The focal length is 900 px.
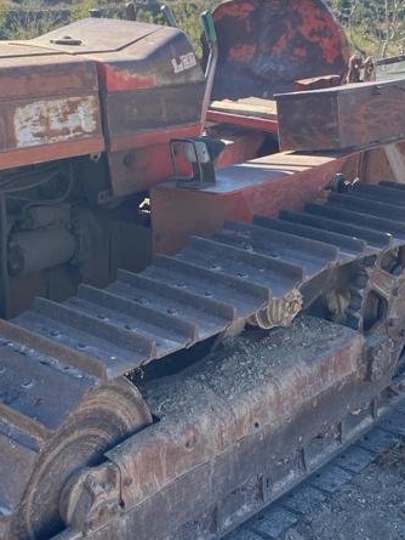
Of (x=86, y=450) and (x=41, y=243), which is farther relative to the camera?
(x=41, y=243)

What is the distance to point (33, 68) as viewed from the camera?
3351 mm

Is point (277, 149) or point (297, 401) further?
point (277, 149)

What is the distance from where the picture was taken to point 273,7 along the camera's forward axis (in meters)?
6.46

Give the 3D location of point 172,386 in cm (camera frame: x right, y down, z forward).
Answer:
(-12, 47, 369)

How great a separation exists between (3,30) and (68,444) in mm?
16981

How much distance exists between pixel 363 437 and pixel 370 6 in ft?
69.1

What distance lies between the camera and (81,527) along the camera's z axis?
122 inches

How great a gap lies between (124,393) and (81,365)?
30 centimetres

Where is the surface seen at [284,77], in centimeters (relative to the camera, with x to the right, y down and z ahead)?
(58, -138, 645)

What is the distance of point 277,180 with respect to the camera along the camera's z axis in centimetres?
441

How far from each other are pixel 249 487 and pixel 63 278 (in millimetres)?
1282

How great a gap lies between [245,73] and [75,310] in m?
3.59

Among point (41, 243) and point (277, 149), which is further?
point (277, 149)

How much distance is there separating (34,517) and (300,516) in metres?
1.51

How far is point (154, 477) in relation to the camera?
336 centimetres

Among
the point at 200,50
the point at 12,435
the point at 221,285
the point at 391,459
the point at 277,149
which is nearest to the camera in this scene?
the point at 12,435

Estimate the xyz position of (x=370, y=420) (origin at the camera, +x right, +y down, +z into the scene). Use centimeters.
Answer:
(89, 80, 490)

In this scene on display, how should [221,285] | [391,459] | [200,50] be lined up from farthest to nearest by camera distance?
1. [200,50]
2. [391,459]
3. [221,285]

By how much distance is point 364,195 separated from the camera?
5.08m

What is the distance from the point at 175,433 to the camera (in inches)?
135

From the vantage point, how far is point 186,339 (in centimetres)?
329

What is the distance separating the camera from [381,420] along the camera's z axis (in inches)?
198
